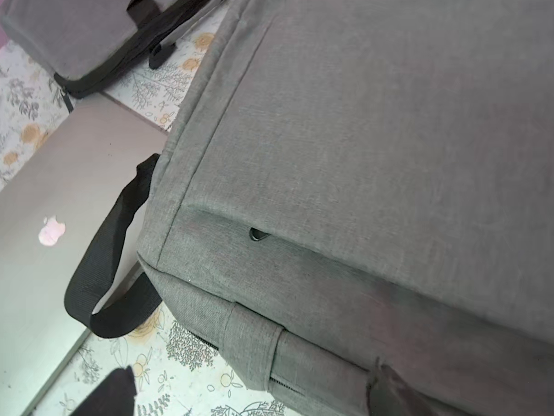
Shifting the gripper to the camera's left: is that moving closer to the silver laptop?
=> yes
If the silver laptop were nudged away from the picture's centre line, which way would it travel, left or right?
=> left
